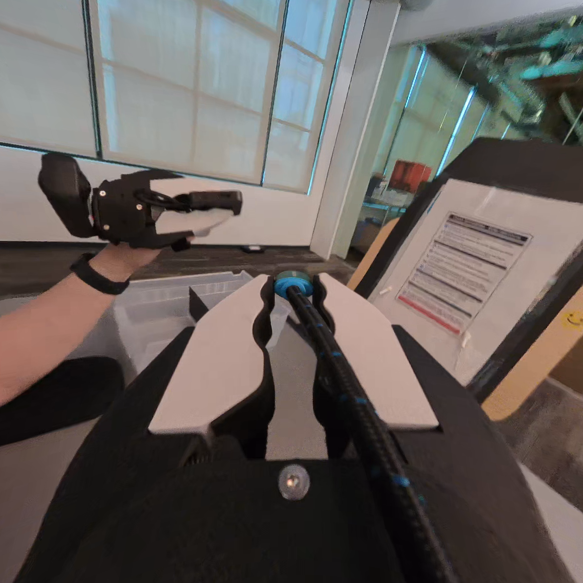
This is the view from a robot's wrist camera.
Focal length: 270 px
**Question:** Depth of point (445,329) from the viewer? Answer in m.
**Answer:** 0.426 metres.

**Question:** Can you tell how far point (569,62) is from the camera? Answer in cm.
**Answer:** 291.9 centimetres.

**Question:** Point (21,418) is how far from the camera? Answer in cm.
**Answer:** 36.2 centimetres.

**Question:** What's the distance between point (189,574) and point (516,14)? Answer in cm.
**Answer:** 338.4 centimetres.

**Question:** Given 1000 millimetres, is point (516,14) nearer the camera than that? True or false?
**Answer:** False.

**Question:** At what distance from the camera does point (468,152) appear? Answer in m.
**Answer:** 0.525 metres.

